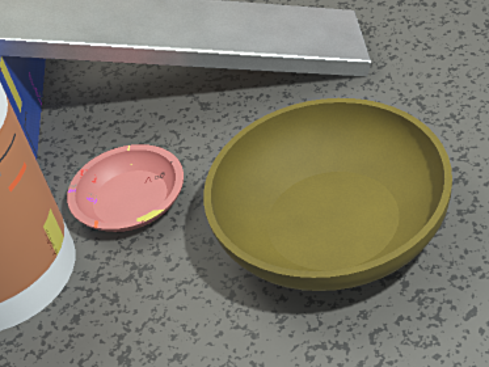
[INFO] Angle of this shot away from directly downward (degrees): 46
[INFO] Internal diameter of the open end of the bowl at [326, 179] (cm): 9.2
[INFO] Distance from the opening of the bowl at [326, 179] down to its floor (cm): 2.3
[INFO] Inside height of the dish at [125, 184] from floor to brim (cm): 0.8
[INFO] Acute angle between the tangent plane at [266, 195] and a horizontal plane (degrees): 27
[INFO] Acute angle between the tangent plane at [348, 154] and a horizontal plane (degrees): 32
